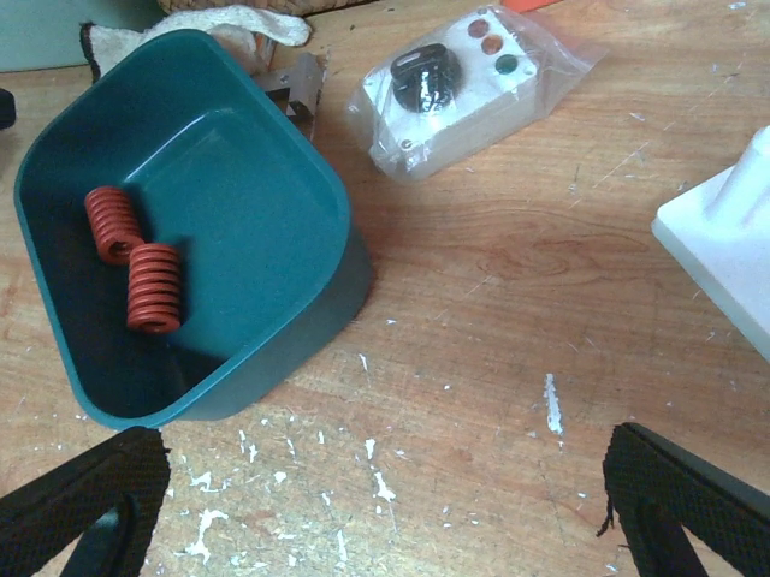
Is the small red spring at column 113, row 222 at a distance of less than 50 cm from the tips of the gripper fingers?
Yes
How far ahead of the fingertips, along the gripper's axis, is the teal bin at column 225, row 183? Report lengths in cm. Digits only.
25.3
Is the gripper to the left of the teal bin at column 225, row 183 in the image?
No
